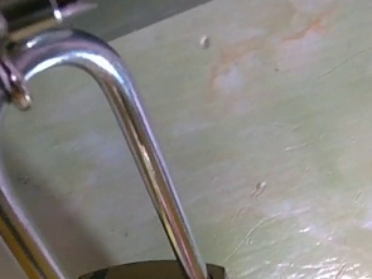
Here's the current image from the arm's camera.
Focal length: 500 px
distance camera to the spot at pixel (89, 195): 109 millimeters
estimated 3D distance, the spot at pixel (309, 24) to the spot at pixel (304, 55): 7 millimeters
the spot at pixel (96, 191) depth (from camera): 109 millimeters
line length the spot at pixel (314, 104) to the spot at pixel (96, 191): 55 millimeters
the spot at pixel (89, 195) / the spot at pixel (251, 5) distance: 56 millimeters
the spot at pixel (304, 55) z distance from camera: 118 millimeters
